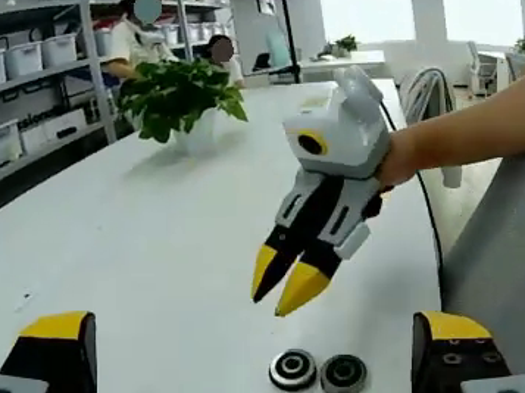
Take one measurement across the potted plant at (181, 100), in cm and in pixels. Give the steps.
Physical size: about 30.1 cm
Edges: (140, 132), (222, 69)
Size in the image = sqrt((222 - 140)^2 + (132 - 69)^2) = 103 px
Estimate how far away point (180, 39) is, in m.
3.43
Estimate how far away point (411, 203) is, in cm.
49.2
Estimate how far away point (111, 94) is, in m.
2.54
